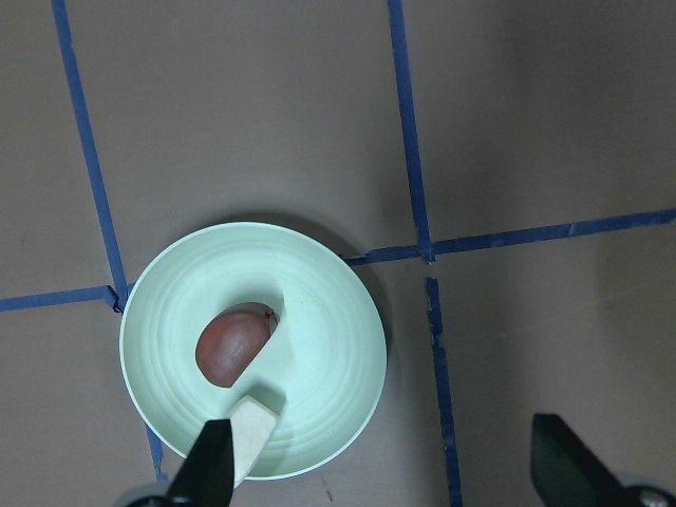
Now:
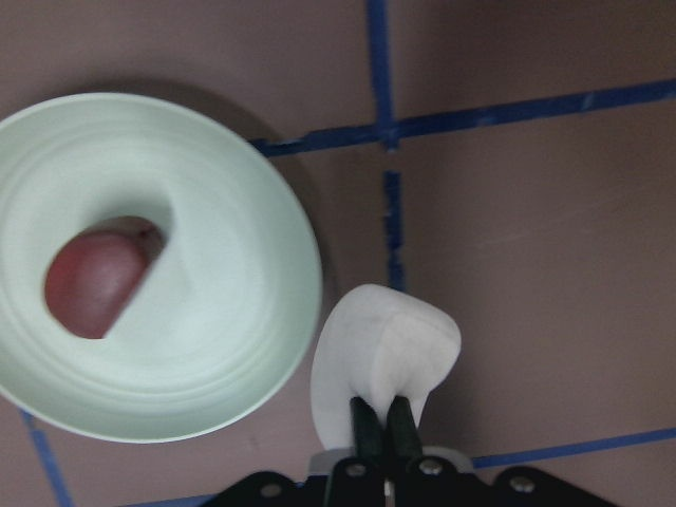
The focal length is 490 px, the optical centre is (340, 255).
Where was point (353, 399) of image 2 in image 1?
on the gripper
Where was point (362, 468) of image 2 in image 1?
on the gripper
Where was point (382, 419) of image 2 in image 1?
on the gripper
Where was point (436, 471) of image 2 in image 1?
on the gripper
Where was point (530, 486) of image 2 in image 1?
on the gripper
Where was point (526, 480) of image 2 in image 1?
on the gripper
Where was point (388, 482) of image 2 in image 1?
on the gripper
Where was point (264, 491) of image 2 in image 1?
on the gripper
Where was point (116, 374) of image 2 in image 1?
hidden
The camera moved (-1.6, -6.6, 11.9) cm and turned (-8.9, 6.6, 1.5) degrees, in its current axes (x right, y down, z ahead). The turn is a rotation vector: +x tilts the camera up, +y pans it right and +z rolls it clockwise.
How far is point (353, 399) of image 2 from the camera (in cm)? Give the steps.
Match in image 1: it moves with the camera, so can't triangulate
Depth by eye ≈ 15.5 cm
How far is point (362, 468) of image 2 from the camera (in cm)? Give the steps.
Match in image 1: it moves with the camera, so can't triangulate
Depth by eye ≈ 11.3 cm
